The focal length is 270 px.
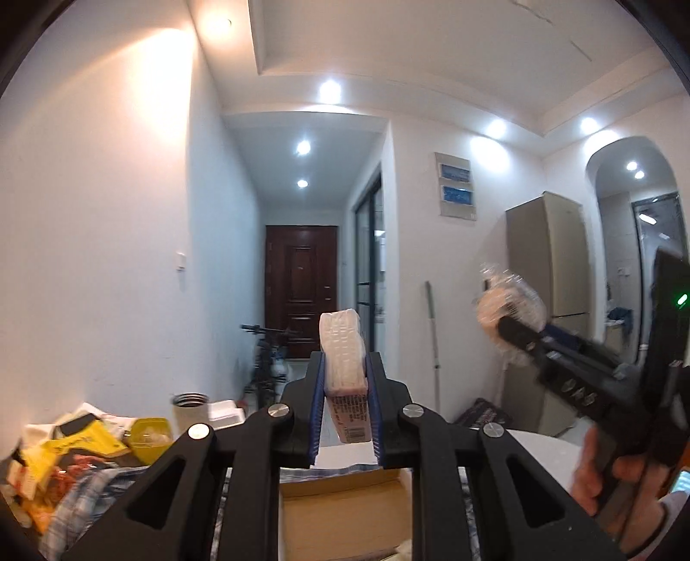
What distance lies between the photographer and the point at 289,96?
1465mm

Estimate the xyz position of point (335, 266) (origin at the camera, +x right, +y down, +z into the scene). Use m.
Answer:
(-0.144, -0.403, 4.277)

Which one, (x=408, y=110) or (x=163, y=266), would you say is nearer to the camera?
(x=163, y=266)

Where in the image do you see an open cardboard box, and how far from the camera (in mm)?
(345, 518), 317 mm

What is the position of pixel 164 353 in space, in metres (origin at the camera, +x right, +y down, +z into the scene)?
(-0.840, 0.289, 1.009)

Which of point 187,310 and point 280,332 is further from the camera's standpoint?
point 280,332

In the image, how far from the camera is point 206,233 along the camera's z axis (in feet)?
5.174

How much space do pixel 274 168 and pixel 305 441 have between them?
3007mm

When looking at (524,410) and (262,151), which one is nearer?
(524,410)

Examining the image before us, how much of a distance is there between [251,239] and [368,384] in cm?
327.8

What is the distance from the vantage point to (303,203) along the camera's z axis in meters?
3.881

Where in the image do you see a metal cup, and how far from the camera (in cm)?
(190, 410), 40.3 cm

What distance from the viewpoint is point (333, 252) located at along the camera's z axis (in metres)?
4.272

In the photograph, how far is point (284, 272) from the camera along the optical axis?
4.148 meters

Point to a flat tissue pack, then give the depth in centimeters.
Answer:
(343,358), 11.6 centimeters

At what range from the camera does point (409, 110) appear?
1.623 m

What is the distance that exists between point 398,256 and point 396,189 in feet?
1.493

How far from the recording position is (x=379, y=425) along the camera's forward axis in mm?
72

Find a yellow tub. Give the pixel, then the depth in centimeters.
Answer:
[151,436], 39.3 centimeters

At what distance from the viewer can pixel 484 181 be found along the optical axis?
1740 millimetres

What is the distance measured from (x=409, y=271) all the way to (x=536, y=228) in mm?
975
